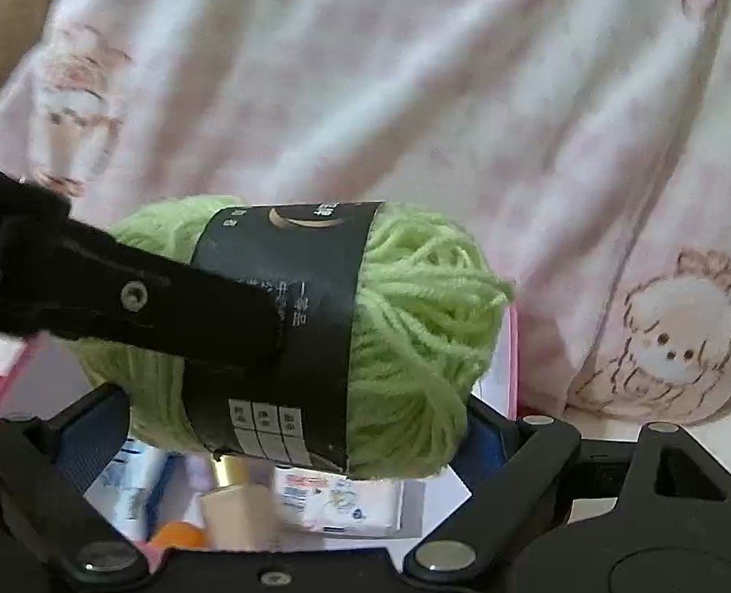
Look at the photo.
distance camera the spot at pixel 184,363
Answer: Roughly 114 mm from the viewpoint.
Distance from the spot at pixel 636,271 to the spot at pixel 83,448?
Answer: Looks like 349 mm.
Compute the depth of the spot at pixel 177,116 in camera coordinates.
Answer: Approximately 372 mm.
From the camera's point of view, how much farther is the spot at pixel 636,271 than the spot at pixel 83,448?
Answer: 254 mm more distance.
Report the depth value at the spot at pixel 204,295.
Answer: Approximately 100 mm.
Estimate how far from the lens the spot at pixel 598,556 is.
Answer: 59 mm.
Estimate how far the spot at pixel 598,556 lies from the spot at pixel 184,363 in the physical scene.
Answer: My estimate is 87 mm.
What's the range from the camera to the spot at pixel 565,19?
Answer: Roughly 305 mm.
